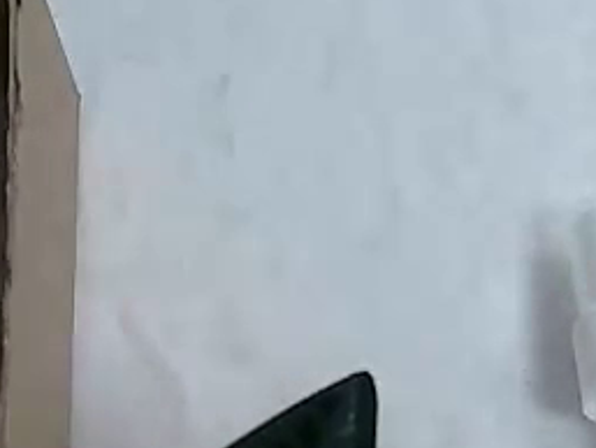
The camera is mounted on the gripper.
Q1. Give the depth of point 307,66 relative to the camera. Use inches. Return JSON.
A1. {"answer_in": 9.6}

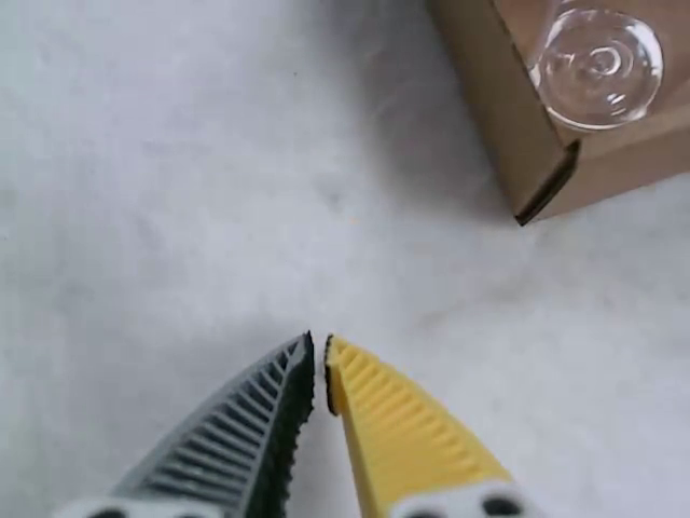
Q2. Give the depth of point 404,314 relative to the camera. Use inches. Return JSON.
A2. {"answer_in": 6.2}

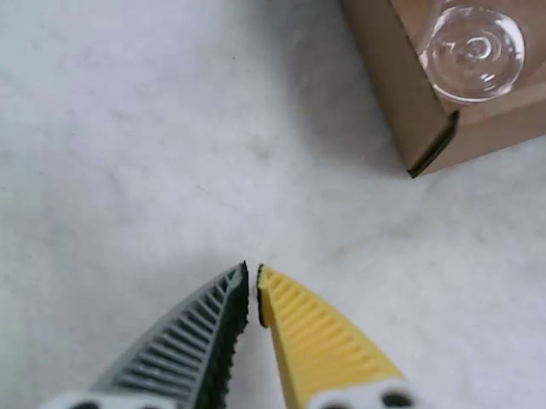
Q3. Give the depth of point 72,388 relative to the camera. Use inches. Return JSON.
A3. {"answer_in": 6.5}

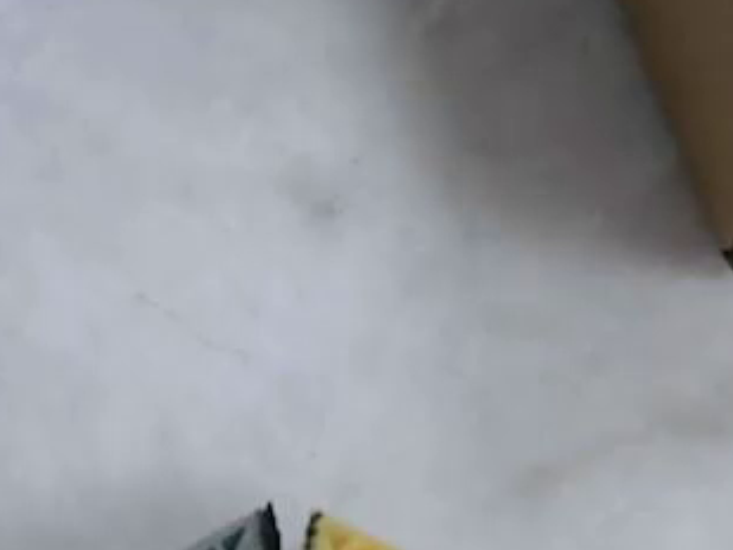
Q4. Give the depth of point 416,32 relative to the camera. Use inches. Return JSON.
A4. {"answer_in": 7.2}

